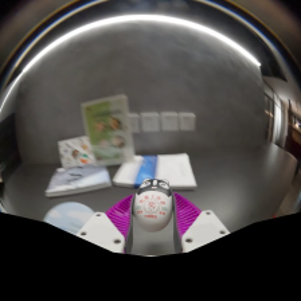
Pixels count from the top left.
> the depth at the point at [218, 196]? Measure in cm. Tell me briefly.
I'd estimate 33.2 centimetres.
> The grey tabletop located at [235, 182] — depth? Measure in cm. Tell me briefly.
Depth: 38.4 centimetres.
> Work out how far the booklet located at [77, 179] is from the camera's viewpoint. Measure in cm. Tell me briefly.
Around 42.6 centimetres.
> How much depth separates the point at [78, 198] from the colourful leaflet located at [106, 128]? Measure in cm. Tell me briefly.
Around 15.4 centimetres deeper.
> If I'm looking through this camera, how far away is the point at [97, 73]? Measure in cm. Tell me briefly.
The camera is 45.7 centimetres from the point at [97, 73].
